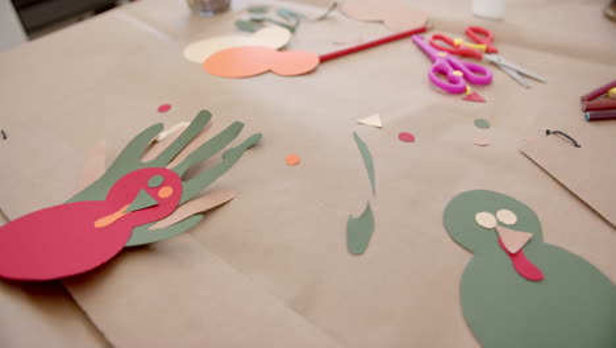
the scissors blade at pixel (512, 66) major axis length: 8.6 cm
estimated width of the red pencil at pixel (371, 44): 0.7 cm
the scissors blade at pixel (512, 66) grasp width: 1.5 cm
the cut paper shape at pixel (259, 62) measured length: 15.4 cm
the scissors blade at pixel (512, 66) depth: 62.3 cm
